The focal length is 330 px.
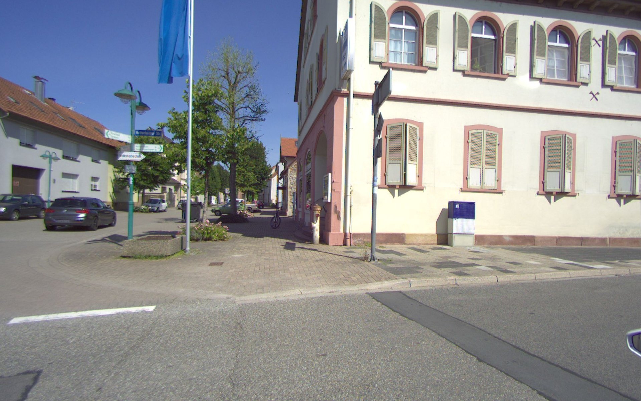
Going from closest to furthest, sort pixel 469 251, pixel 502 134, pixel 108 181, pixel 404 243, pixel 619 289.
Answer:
pixel 619 289
pixel 469 251
pixel 404 243
pixel 502 134
pixel 108 181

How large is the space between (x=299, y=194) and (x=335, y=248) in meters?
13.8

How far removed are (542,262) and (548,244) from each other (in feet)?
12.6

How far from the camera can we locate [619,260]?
8.33 meters

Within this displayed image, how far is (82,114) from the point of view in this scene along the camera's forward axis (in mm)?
39141

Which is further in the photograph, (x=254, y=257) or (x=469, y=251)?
(x=469, y=251)

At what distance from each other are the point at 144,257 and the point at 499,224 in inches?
420

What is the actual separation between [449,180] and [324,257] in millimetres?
5567

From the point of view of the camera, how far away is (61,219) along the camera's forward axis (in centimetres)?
1318

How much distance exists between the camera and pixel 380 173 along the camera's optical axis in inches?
409

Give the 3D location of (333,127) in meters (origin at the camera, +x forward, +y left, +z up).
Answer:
(10.09, -0.33, 2.22)

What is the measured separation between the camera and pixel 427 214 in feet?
35.0

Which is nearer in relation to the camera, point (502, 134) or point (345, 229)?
point (345, 229)

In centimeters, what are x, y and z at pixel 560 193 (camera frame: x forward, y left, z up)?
(1151, -830, 32)

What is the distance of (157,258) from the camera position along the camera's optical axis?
23.8 feet

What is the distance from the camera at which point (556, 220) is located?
11521 millimetres

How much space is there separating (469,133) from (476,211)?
2.51m

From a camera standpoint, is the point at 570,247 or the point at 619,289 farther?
the point at 570,247

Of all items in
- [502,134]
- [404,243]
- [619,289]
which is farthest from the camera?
[502,134]

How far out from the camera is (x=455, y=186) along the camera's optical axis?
10.8 m

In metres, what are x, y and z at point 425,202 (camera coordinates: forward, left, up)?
(10.65, -3.33, 0.01)

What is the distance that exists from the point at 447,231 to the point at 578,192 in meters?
5.39

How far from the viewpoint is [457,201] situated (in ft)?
34.0
